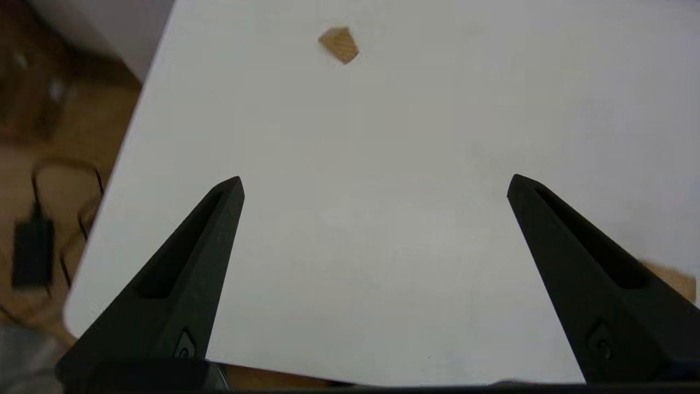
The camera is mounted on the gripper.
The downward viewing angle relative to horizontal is 75 degrees.
